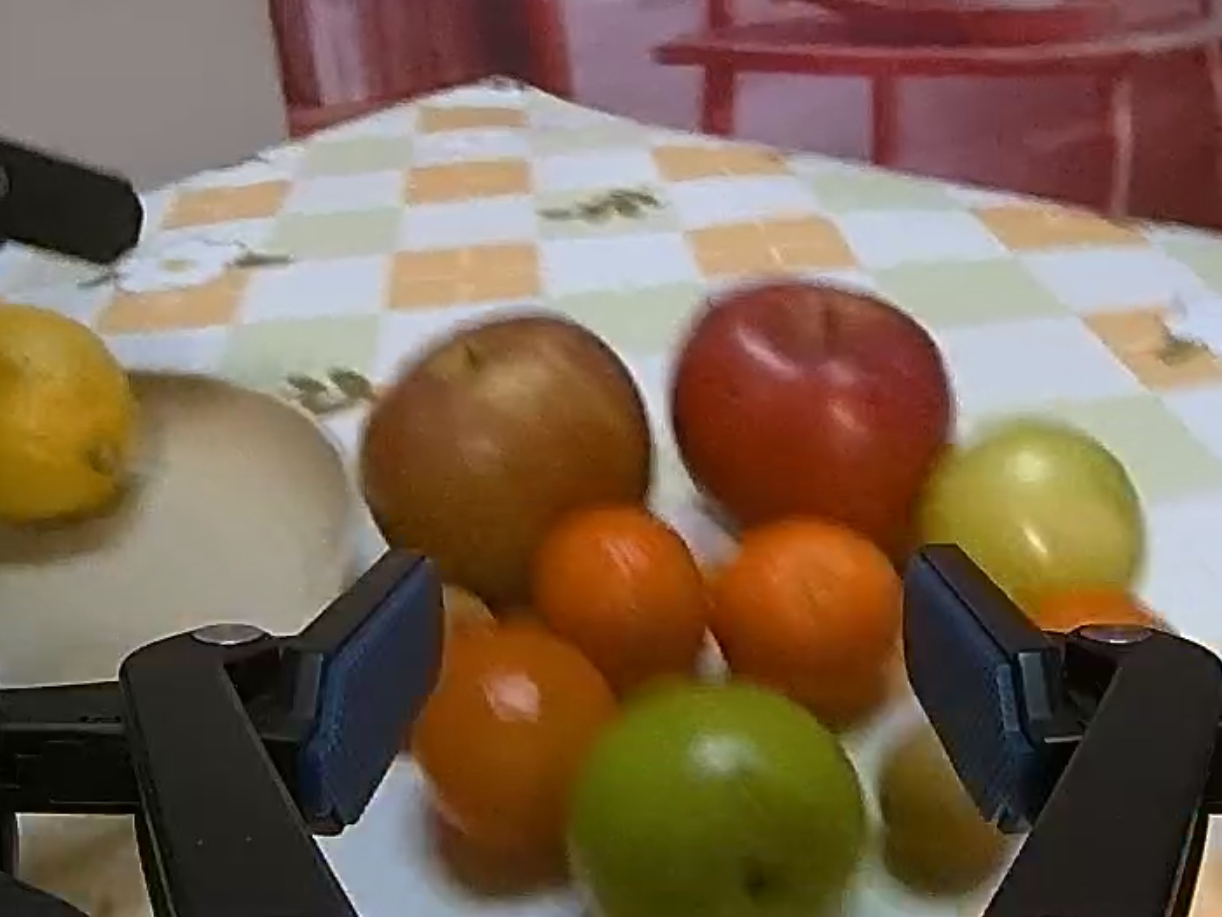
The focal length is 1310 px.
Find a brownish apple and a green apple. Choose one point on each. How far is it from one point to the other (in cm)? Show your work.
Brownish apple: pixel (505, 430), depth ≈ 27.5 cm
Green apple: pixel (718, 807), depth ≈ 18.4 cm
Offset in the image plane ≈ 6.3 cm
Depth offset = 27.5 - 18.4 = 9.1 cm
Distance = √(offset in the image plane² + depth offset²) = √(6.3² + 9.1²) = 11.1 cm
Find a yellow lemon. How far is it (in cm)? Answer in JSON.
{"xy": [20, 399], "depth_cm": 30.8}
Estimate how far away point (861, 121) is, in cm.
101.9
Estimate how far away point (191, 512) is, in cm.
33.3
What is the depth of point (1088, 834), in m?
0.07
